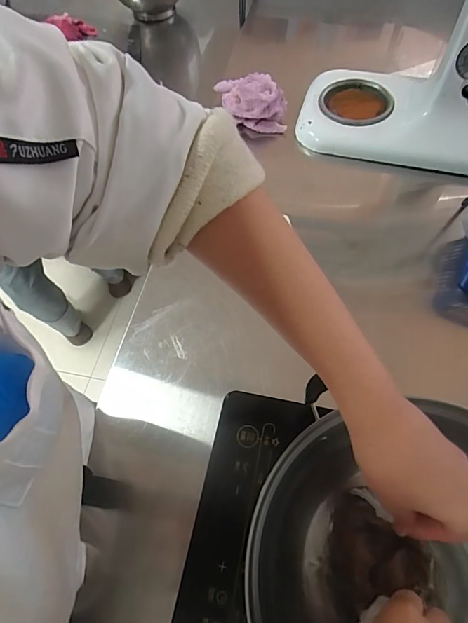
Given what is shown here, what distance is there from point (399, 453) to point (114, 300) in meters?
1.39

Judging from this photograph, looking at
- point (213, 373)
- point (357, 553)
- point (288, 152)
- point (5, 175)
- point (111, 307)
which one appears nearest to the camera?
point (5, 175)

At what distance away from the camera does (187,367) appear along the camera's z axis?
0.53 metres

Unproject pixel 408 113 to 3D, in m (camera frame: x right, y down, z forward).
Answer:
(0.292, -0.331, 0.645)

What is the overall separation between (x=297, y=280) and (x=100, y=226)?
0.383ft

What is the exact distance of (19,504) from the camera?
0.794 ft

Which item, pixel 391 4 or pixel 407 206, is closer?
pixel 407 206

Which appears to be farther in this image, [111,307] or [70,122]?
[111,307]

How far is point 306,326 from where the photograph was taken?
23.6 centimetres

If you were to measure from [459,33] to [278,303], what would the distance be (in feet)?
1.87

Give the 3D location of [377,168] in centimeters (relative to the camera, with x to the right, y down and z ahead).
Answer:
(25.4, -25.3, 68.3)

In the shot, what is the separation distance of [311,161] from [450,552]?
666mm

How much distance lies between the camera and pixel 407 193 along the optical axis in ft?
2.59

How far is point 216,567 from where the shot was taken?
37.0 cm

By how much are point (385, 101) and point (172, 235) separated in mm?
630

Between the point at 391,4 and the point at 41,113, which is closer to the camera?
the point at 41,113

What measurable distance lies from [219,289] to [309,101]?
407mm

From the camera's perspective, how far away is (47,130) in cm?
17.1

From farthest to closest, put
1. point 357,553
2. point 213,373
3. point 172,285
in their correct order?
point 172,285
point 213,373
point 357,553

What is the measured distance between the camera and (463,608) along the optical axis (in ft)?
1.11

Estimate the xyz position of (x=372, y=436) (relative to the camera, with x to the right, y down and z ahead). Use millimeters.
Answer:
(82, 73, 230)

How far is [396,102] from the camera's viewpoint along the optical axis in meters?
0.68

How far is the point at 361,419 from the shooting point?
231mm
